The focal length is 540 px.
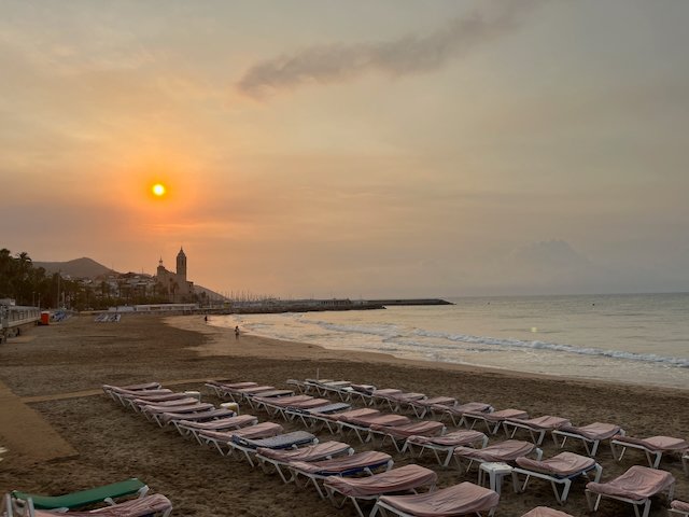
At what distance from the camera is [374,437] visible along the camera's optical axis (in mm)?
8906

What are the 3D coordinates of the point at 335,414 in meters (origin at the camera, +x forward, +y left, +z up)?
(9.38, 0.16, -2.71)

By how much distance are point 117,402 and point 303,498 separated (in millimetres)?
6843

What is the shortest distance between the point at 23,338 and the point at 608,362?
1244 inches

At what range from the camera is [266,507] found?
597cm

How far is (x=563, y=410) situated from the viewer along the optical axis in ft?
38.6

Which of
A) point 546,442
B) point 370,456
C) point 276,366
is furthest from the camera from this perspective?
point 276,366

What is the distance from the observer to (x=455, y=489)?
540 centimetres

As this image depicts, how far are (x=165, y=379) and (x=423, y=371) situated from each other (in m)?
8.20

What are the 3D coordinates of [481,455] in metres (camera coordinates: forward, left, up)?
(6.85, -1.74, -2.49)

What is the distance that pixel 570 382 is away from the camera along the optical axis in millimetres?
16391

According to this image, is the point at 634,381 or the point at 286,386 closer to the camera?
the point at 286,386

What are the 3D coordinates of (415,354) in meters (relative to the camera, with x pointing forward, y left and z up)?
(27.38, -3.58, -4.89)

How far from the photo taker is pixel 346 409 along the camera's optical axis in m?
10.0

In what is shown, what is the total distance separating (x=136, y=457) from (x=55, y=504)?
288cm

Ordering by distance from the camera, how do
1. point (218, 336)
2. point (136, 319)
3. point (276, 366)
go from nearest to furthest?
point (276, 366), point (218, 336), point (136, 319)

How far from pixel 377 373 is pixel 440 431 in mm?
9091

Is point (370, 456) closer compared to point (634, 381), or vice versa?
point (370, 456)

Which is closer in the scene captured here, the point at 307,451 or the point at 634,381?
the point at 307,451

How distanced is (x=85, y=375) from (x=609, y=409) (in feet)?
46.1

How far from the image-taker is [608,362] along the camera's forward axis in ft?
81.5

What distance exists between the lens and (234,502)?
20.1 feet

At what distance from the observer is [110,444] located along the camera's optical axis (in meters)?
8.48
